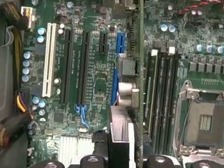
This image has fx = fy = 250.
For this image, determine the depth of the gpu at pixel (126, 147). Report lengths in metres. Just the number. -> 0.119
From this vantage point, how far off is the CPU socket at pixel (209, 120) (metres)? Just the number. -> 0.323
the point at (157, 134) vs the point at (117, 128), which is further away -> point at (157, 134)
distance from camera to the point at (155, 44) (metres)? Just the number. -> 0.303
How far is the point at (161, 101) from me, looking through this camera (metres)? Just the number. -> 0.314
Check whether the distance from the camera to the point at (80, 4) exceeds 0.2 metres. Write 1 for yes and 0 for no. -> 1
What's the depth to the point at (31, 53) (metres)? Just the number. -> 0.297
